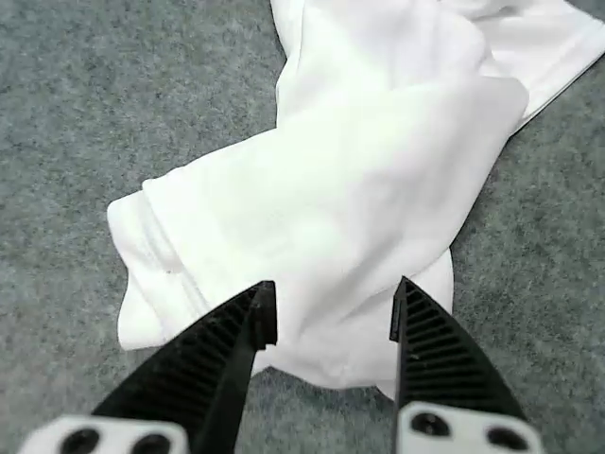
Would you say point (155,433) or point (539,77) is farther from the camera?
Comparing point (539,77) and point (155,433), the more distant object is point (539,77).
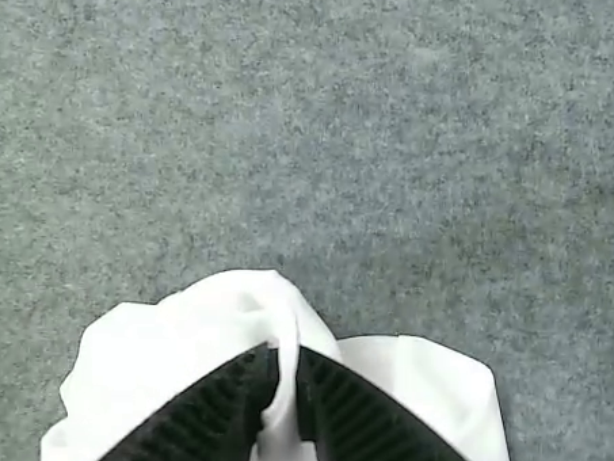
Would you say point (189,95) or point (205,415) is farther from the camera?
Comparing point (205,415) and point (189,95), the more distant object is point (189,95).
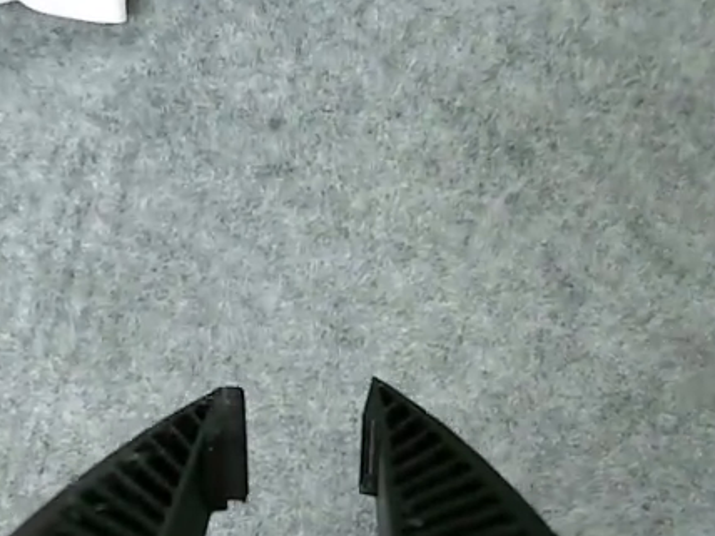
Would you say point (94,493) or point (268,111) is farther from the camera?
Comparing point (268,111) and point (94,493), the more distant object is point (268,111).
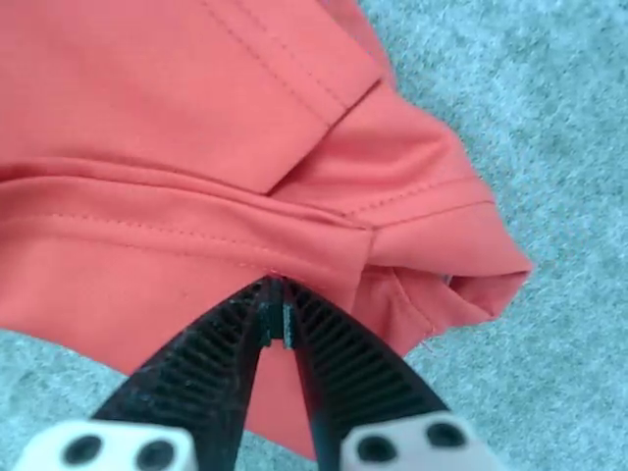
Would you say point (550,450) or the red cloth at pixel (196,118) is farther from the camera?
Comparing the red cloth at pixel (196,118) and point (550,450), the more distant object is point (550,450).
